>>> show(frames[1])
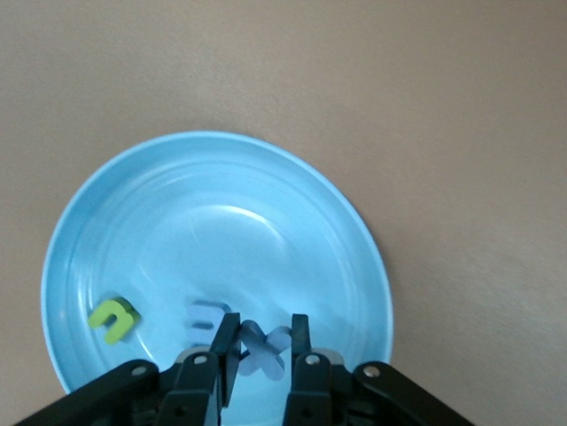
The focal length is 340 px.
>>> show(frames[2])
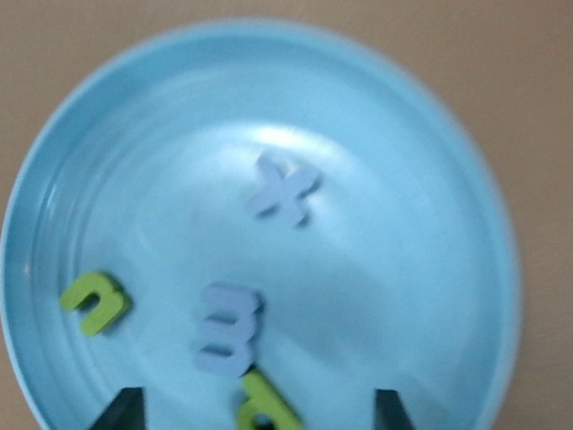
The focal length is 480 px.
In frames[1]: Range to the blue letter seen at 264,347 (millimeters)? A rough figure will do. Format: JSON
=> {"result_mm": 162}
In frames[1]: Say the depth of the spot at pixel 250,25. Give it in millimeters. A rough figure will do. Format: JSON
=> {"result_mm": 196}
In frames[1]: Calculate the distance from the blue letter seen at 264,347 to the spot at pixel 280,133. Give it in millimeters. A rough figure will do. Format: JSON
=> {"result_mm": 115}
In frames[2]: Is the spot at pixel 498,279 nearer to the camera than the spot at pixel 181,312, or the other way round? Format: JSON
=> {"result": "spot at pixel 498,279"}
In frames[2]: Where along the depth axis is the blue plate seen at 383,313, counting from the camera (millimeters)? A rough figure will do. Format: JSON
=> {"result_mm": 180}
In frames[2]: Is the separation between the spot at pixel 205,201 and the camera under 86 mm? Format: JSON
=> {"result": false}
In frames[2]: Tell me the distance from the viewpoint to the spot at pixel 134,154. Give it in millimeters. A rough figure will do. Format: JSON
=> {"result_mm": 198}
